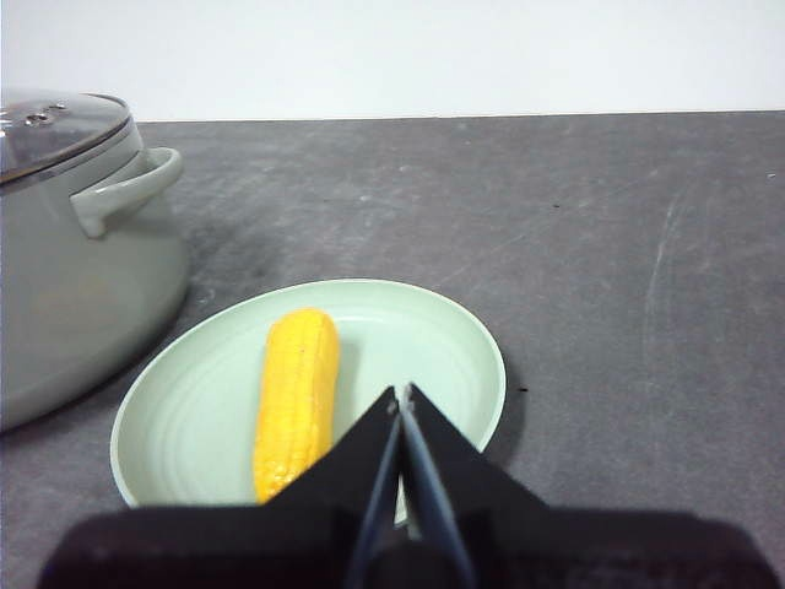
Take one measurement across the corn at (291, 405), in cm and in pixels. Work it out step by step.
True size ≈ 3.6 cm
Edges: (260, 402), (333, 410)
Size in the image = √((333 - 260)² + (410 - 402)²) = 73 px
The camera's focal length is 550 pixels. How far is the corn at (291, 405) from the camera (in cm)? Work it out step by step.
Distance = focal length · true size / size in the image = 550 · 3.6 / 73 = 27.1 cm
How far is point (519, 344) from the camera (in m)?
0.345
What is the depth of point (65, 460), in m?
0.300
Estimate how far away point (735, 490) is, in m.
0.245
